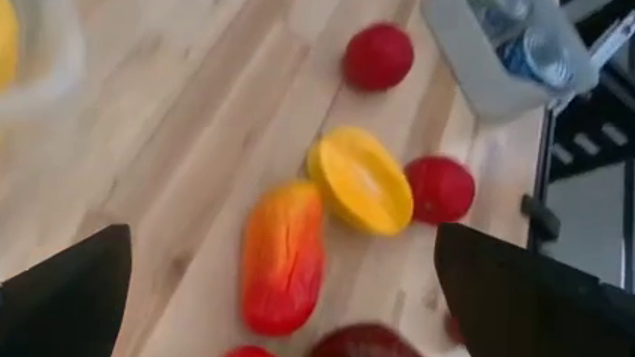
In the gripper's camera frame: up or down to point at the red-orange fruit at pixel x=280, y=254? Answer: down
